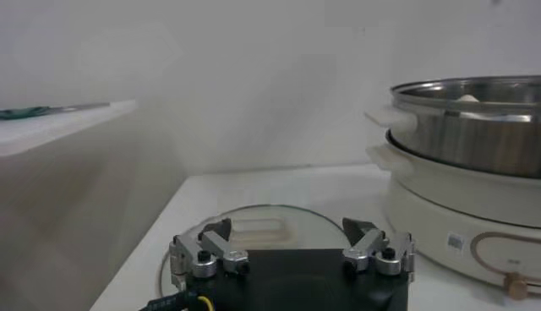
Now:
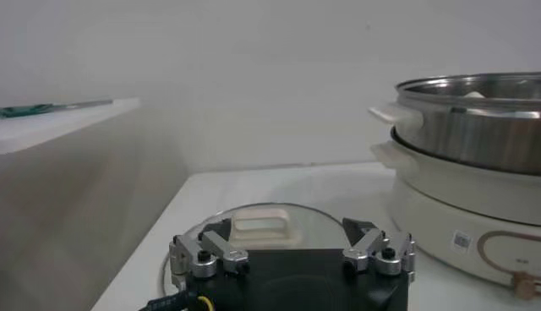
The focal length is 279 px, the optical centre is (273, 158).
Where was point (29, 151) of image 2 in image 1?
[26, 153]
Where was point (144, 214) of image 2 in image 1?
[142, 215]
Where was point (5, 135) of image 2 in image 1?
[3, 138]
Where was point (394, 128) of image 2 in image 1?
[389, 131]
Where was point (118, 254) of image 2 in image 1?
[115, 256]
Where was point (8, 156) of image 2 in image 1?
[4, 158]
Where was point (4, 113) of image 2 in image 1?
[2, 116]
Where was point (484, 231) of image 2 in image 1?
[478, 233]
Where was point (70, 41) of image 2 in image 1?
[68, 43]
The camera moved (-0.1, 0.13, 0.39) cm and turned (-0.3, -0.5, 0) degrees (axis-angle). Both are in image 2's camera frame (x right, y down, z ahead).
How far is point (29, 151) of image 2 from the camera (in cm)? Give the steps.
Match in image 1: (26, 153)
Lens distortion: small
Corrected for the turn = (26, 153) rotated by (0.3, 0.5, 0) degrees = (30, 152)
Parallax in x = 30 - 29 = 1 px, too small to triangulate
Estimated depth ≈ 71.6 cm
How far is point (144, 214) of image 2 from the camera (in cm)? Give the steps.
Match in image 1: (142, 215)
Lens distortion: small
Corrected for the turn = (142, 215) rotated by (0.3, 0.5, 0) degrees = (145, 213)
Parallax in x = 145 - 144 = 1 px, too small to triangulate
Estimated depth ≈ 78.7 cm
